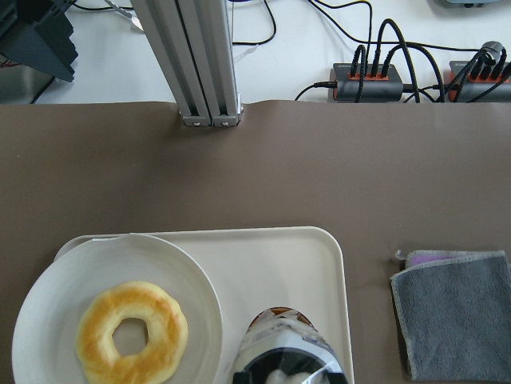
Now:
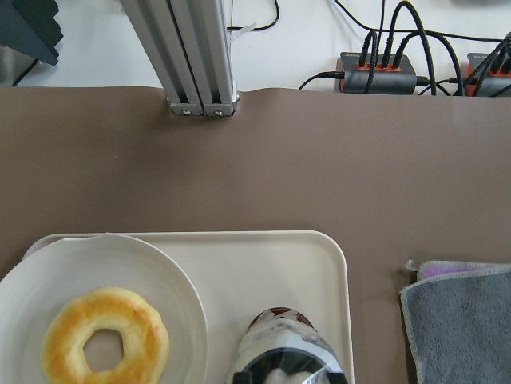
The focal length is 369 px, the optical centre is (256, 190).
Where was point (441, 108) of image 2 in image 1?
[424, 114]
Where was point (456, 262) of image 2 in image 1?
[440, 251]
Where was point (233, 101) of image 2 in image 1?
[238, 112]
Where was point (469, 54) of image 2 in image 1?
[450, 62]
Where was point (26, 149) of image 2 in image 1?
[53, 160]
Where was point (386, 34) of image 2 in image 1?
[374, 46]
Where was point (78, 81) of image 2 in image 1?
[92, 96]
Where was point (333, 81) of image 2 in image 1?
[327, 90]
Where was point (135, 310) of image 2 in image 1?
[157, 300]
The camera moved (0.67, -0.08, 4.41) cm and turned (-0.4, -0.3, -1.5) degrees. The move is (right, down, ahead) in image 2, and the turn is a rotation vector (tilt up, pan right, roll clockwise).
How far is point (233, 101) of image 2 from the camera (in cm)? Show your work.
In image 1: (238, 112)
Lens distortion: small
Corrected for the turn = (238, 112) rotated by (0.4, 0.3, 1.5) degrees = (242, 109)
Parallax in x = 242 − 233 = 9 px, too small to triangulate
Estimated depth ≈ 37.0 cm
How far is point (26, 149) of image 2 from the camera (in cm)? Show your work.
In image 1: (53, 160)
Lens distortion: small
Corrected for the turn = (53, 160) rotated by (0.4, 0.3, 1.5) degrees = (56, 152)
Parallax in x = 56 − 26 = 30 px
Pixels from centre = 56 − 256 = -200 px
Depth = (focal length × move right − pixels from centre × move ahead) ÷ parallax = (369 × 0.67 − (-200) × 4.41) ÷ 30 = (247.23 − (-882)) ÷ 30 = 1129.23 ÷ 30 = 37.6 cm
